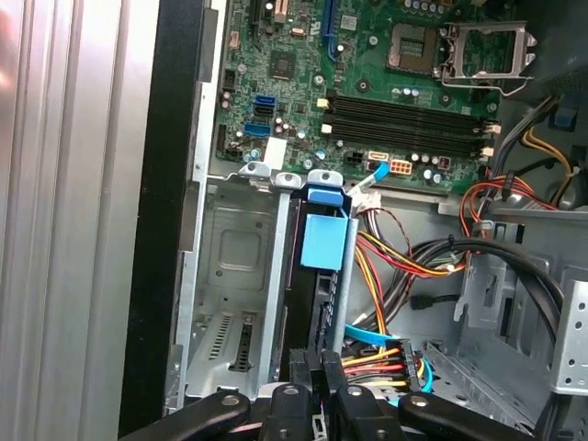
Which one's nearer, the spot at (86, 136) or the disk located at (316, 276)?
Depth-wise, of the spot at (86, 136) and the disk located at (316, 276), the nearer is the disk located at (316, 276).
How much distance separates the camera from the spot at (322, 35) (mm)? Roughly is fine.
In camera coordinates, the spot at (322, 35) has a depth of 304 mm.
please estimate depth for the spot at (486, 383)
(in mm) Roughly is fine.
From where the picture was taken, the spot at (486, 383) is about 289 mm away.
distance from camera to the spot at (162, 36) (mm)? Roughly is fine.
From where the picture was taken, the spot at (162, 36) is about 153 mm away.
Tell me how far into the scene the spot at (64, 301) sits, measured from the camera. (in mm) Roughly is fine.
The picture puts the spot at (64, 301) at a depth of 332 mm.
Is the spot at (477, 100) more than 200 mm from where the picture was taken? (yes/no)
yes
